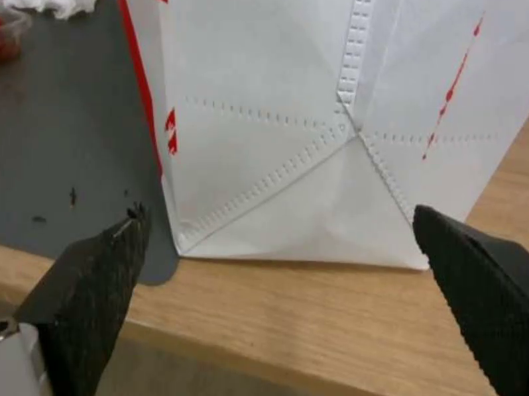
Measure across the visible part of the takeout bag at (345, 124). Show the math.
Physical span ≈ 21.2 cm
Edge pixels: (155, 124), (522, 124)
Span in pixels = 522 − 155 = 367 px
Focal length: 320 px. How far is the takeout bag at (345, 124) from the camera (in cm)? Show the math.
Depth = focal length × physical span / span in pixels = 320 × 21.2 / 367 = 18.5 cm
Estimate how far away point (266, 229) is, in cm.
21.5
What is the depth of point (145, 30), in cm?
16.8
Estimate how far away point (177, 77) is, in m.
0.169
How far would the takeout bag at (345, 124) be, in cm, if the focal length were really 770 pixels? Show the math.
Depth = focal length × physical span / span in pixels = 770 × 21.2 / 367 = 44.5 cm
